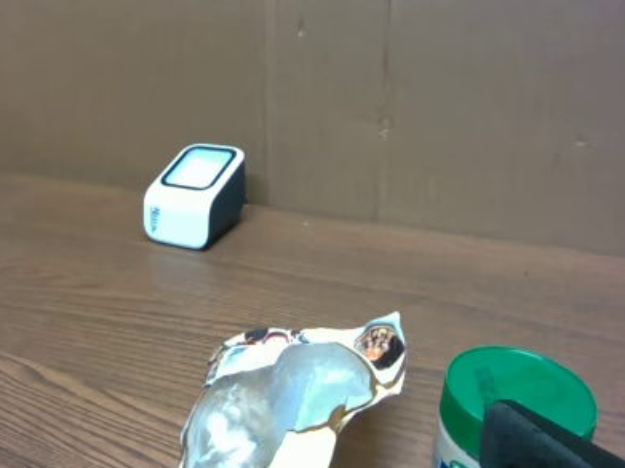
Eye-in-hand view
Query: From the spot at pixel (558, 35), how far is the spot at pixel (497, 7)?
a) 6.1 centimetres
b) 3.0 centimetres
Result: a
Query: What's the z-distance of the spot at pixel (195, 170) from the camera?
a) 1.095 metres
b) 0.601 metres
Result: b
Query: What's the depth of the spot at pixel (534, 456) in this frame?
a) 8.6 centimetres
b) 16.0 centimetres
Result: a
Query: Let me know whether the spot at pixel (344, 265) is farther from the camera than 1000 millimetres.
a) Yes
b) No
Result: b
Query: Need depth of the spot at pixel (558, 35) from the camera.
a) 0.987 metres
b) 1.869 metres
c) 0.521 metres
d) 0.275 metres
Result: c
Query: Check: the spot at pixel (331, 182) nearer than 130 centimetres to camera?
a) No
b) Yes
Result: b
